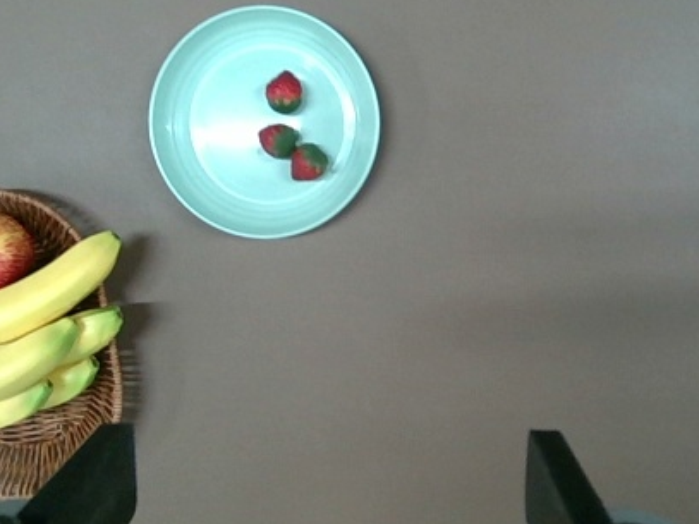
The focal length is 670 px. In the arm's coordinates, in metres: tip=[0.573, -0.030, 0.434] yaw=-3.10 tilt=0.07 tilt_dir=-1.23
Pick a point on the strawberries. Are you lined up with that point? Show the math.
Strawberries: at (284, 91)
Going straight down, the gripper lands at: (373, 272)
Offset right in the image ≈ -0.072 m
Offset up in the image ≈ 0.158 m
Image right, in the arm's axes = (cos(yaw), sin(yaw)) = (cos(-3.10), sin(-3.10)) = (-0.999, -0.042)
Image up, in the arm's axes = (-sin(yaw), cos(yaw)) = (0.042, -0.999)
Move = offset right · image right + offset up · image up = -0.072 · (-0.999, -0.042) + 0.158 · (0.042, -0.999) = (0.079, -0.155) m
New position = tip + move = (0.573, -0.030) + (0.079, -0.155) = (0.652, -0.185) m
Distance to move = √(0.079² + (-0.155)²) = 0.174 m
Lined up (within 0.02 m)? 0.174 ≥ 0.02, so no
